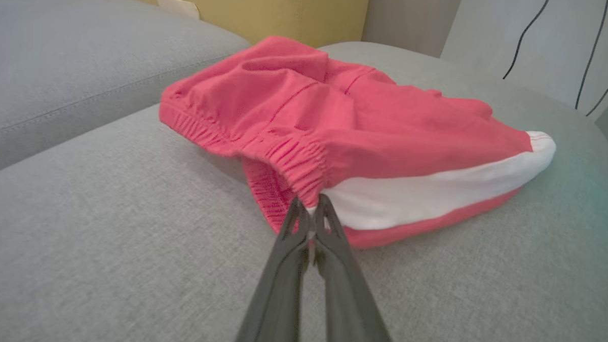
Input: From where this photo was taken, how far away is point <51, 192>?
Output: 16.8 cm
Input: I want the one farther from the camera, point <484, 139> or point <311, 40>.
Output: Point <311, 40>
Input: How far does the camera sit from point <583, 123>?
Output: 32.0 cm
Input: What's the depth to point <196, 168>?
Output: 18.4 cm
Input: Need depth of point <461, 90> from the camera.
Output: 32.9 cm
